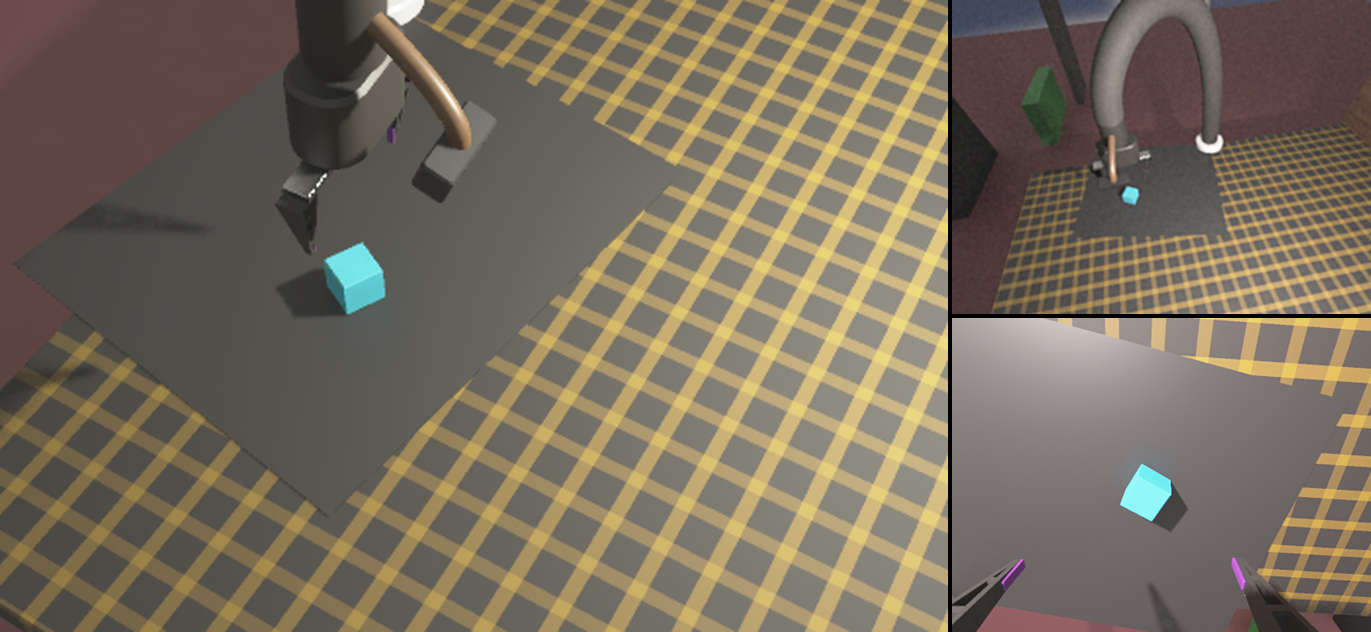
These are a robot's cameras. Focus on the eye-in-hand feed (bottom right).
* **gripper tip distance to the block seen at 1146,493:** 7.5 centimetres
